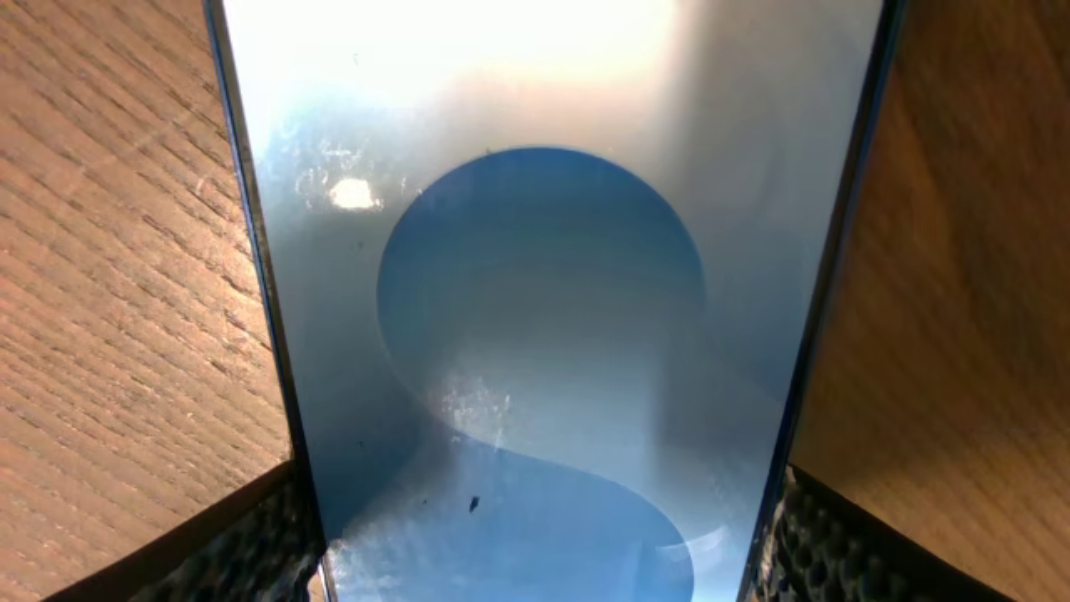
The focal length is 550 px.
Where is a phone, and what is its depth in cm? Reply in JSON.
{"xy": [547, 174], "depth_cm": 6.9}
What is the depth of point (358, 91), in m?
0.066
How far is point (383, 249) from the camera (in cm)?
7.3
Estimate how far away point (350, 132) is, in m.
0.068
